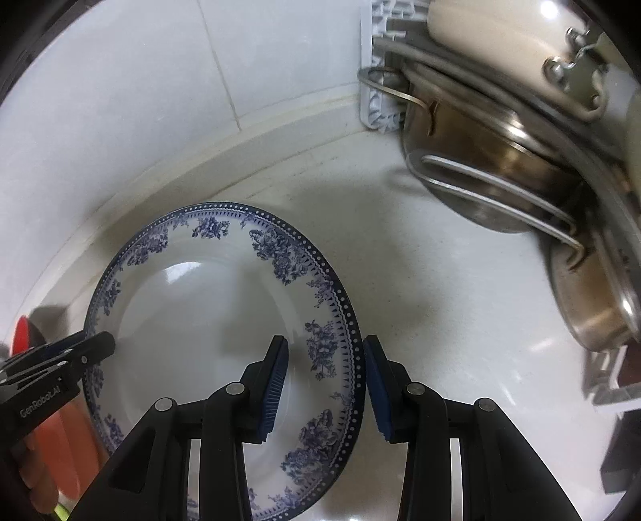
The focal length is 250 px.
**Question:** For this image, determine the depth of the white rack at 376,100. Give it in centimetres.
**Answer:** About 20.5 cm from the camera.

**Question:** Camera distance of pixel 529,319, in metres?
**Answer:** Roughly 0.150 m from the viewpoint.

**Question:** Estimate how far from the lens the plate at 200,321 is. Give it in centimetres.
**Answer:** The camera is 13.4 cm from the plate at 200,321.

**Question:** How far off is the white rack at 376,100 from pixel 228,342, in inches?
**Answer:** Just about 10.1 in.

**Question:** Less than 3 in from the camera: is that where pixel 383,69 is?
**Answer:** no

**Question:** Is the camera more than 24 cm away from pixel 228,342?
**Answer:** no

